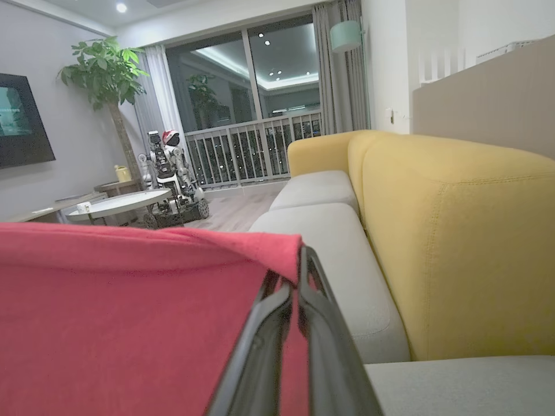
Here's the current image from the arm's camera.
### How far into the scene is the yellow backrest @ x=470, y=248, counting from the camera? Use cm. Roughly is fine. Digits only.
49

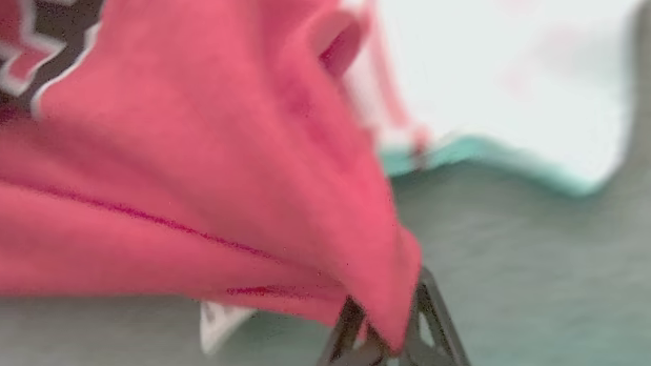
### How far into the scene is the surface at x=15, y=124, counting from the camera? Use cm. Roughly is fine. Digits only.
17

